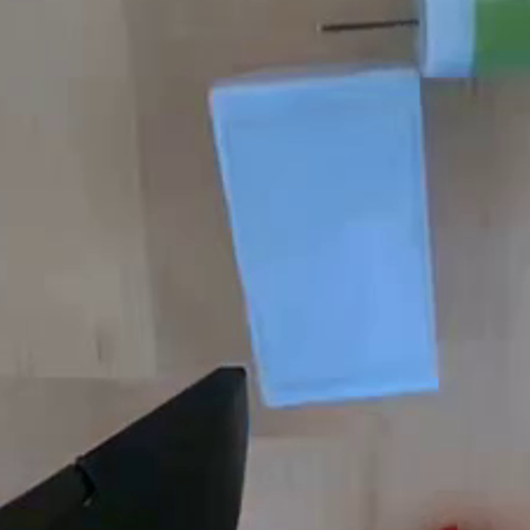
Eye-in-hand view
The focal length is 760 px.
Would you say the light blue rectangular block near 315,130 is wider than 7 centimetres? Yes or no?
No

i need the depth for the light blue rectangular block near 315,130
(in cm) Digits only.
12.6

